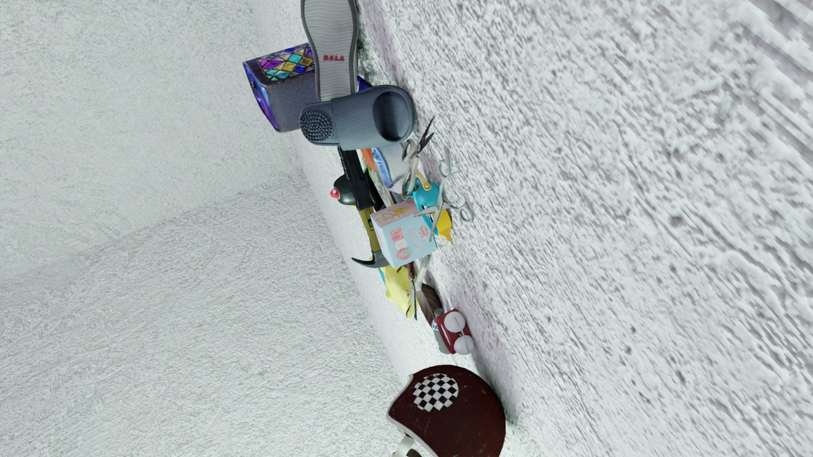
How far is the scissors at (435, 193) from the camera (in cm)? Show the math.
Edge pixels: (415, 151), (451, 240)
Real size across the line of sight ≈ 14.4 cm
Apparent size = √((451 - 415)² + (240 - 151)²) = 96 px
Focal length ≈ 580 px
Depth = focal length × real size / apparent size = 580 × 14.4 / 96 = 87.0 cm
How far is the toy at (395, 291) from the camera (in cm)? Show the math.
Edge pixels: (392, 267), (408, 318)
Real size across the line of sight ≈ 13.4 cm
Apparent size = √((408 - 392)² + (318 - 267)²) = 53 px
Depth = focal length × real size / apparent size = 580 × 13.4 / 53 = 146.6 cm
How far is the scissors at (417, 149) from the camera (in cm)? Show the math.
Edge pixels: (433, 115), (404, 196)
Real size across the line of sight ≈ 13.2 cm
Apparent size = √((433 - 404)² + (196 - 115)²) = 86 px
Depth = focal length × real size / apparent size = 580 × 13.2 / 86 = 89.0 cm
